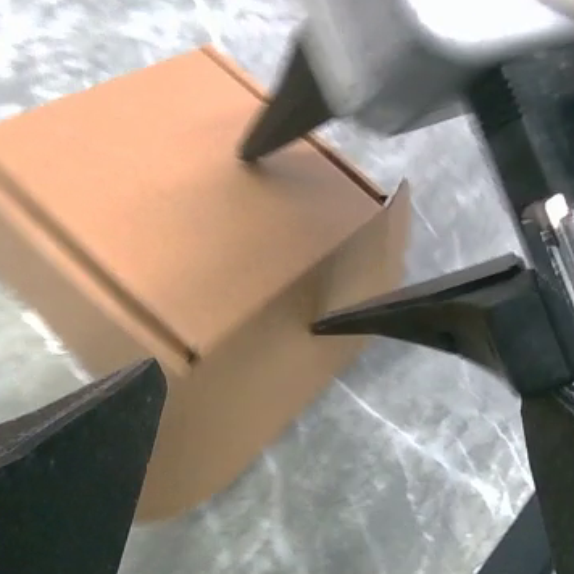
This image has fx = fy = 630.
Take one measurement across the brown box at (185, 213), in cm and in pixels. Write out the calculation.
Real size ≈ 14.0 cm
Edge pixels: (105, 85), (306, 406)
Apparent size = sqrt((306 - 105)^2 + (406 - 85)^2) = 379 px
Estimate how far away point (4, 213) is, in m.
0.19
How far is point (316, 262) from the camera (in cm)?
21.2
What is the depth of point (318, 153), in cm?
24.7
